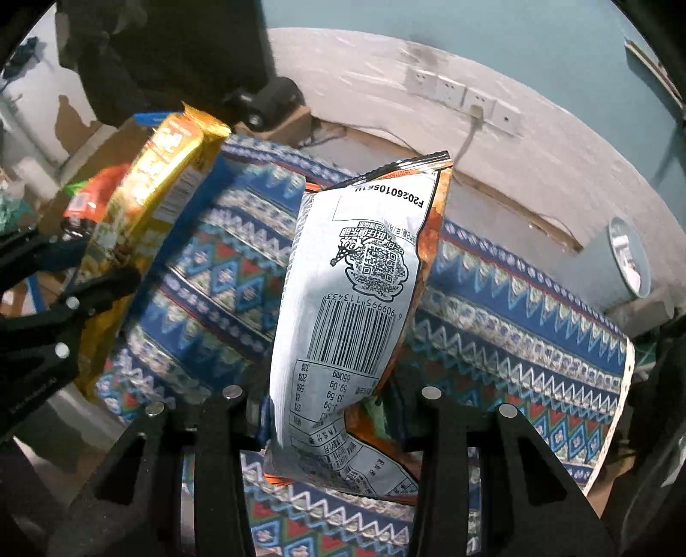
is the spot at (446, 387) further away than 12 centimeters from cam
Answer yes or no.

yes

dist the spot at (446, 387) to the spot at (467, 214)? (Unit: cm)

66.8

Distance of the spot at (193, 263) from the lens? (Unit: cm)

26.3

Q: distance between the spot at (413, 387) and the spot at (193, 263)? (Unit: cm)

26.2

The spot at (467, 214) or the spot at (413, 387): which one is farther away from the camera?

spot at (467, 214)

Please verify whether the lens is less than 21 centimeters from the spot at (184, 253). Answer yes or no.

no

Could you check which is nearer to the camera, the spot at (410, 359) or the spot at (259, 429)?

spot at (259, 429)

